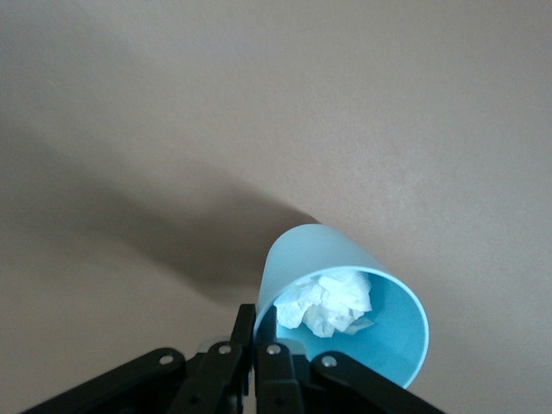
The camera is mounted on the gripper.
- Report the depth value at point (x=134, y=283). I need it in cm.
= 21.1
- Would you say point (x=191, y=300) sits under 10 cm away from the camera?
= nope
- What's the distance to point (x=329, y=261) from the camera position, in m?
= 0.139
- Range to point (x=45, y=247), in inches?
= 7.7
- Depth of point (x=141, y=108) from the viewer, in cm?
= 18.5
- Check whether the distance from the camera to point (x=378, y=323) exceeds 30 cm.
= nope
